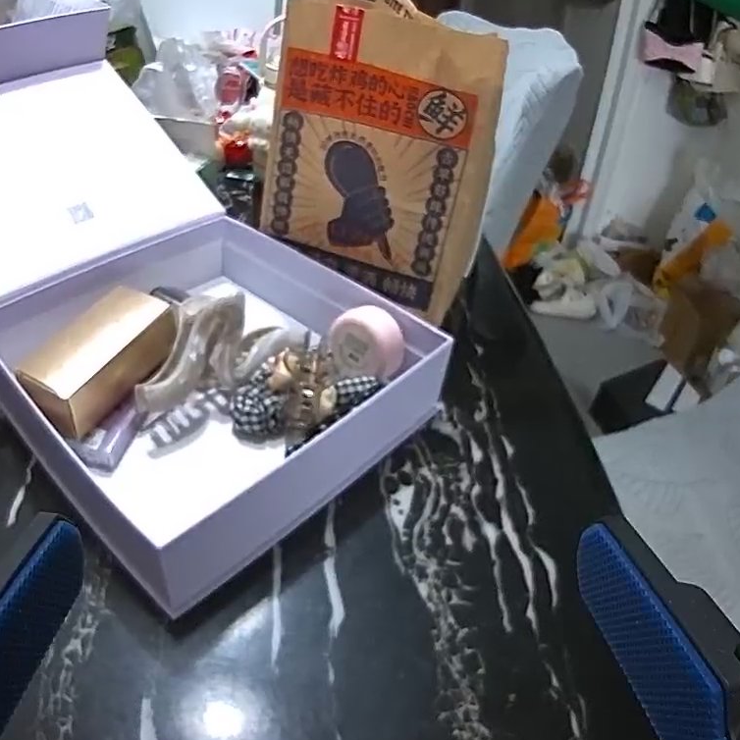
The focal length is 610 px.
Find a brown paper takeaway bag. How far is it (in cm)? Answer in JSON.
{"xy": [384, 124], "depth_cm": 39.0}
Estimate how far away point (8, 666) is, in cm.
7.6
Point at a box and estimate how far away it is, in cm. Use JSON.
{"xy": [51, 190], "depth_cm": 41.3}
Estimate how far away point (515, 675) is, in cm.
25.2
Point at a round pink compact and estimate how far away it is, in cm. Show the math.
Pixel: (362, 341)
Opposite edges: (328, 342), (403, 342)
Size in pixels = 403 − 328 = 75 px
Real size ≈ 5.1 cm
Distance from the camera = focal length × real size ÷ size in pixels = 610 × 5.1 ÷ 75 = 41.5 cm
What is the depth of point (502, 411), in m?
0.407
